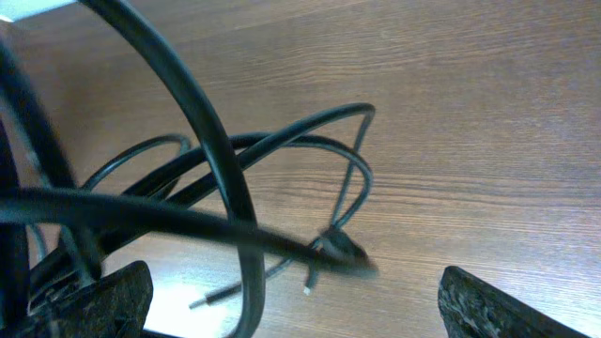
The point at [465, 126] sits 35.8 centimetres from the camera.
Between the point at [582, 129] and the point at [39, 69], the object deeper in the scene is the point at [39, 69].
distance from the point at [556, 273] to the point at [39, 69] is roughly 99.7 centimetres
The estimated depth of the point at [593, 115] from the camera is 31.5 centimetres.
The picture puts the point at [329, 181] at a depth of 41.2 centimetres.
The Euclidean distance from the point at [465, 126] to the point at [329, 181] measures 17.8 centimetres.
